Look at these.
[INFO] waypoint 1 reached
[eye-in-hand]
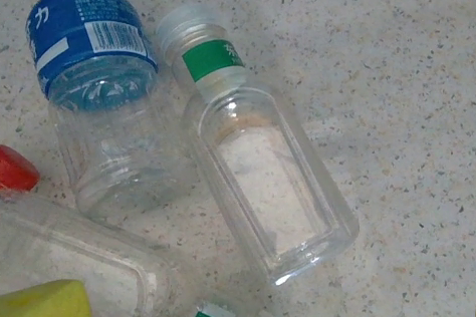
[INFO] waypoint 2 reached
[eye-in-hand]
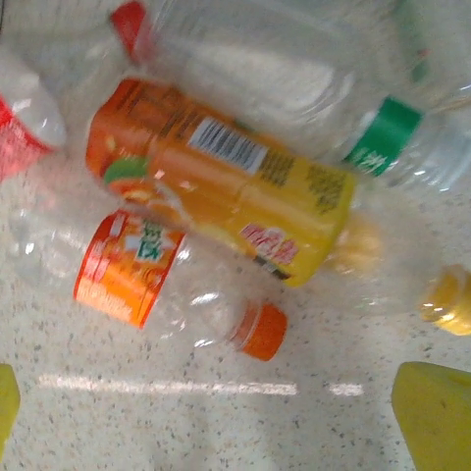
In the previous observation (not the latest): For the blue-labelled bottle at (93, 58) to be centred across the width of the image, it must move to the right.
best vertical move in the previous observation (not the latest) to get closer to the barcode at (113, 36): up
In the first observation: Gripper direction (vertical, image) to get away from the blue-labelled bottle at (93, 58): down.
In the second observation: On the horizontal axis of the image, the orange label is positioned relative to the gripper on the left.
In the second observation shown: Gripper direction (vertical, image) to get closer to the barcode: up.
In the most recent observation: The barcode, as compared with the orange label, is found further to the right in the image.
